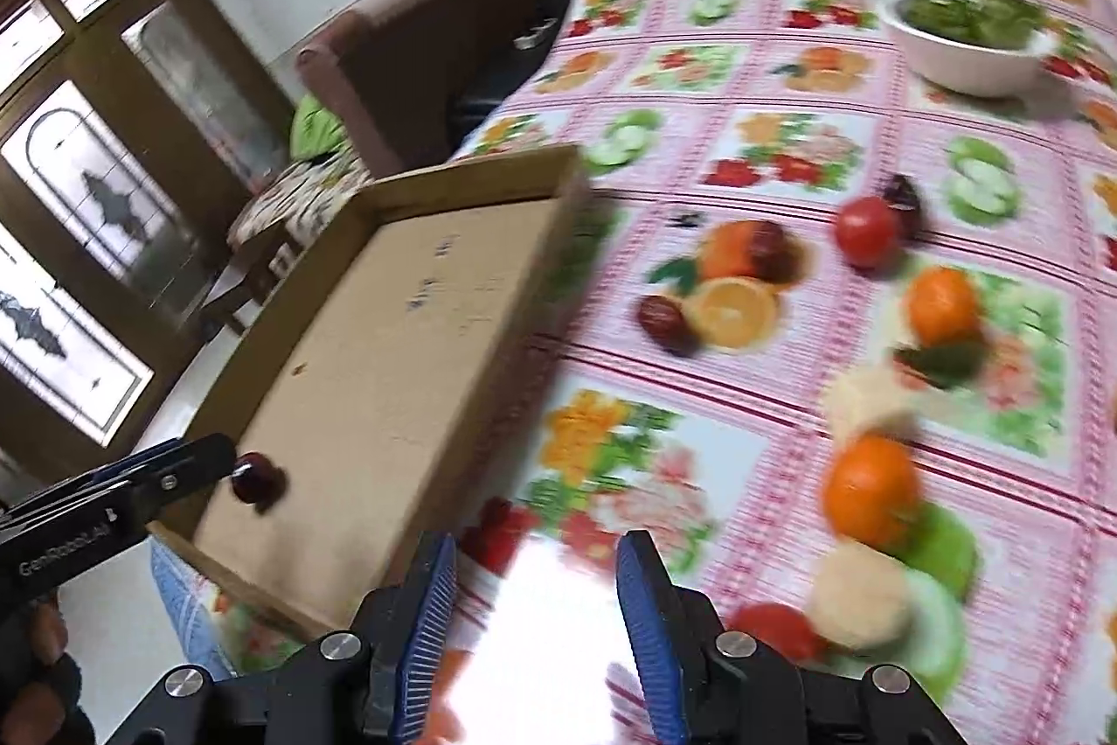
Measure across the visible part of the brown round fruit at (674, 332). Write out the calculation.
Actual size: about 3.2 cm
Edge pixels: (643, 297), (692, 352)
Size in the image = sqrt((692 - 643)^2 + (352 - 297)^2) = 74 px
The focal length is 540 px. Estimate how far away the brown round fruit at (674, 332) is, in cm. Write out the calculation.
Depth = focal length * actual size / size in the image = 540 * 3.2 / 74 = 23.4 cm
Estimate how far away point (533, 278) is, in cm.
25.1
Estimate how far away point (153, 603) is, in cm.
158.4
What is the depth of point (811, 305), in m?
0.211
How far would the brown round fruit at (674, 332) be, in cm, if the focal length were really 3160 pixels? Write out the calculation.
Depth = focal length * actual size / size in the image = 3160 * 3.2 / 74 = 136.6 cm
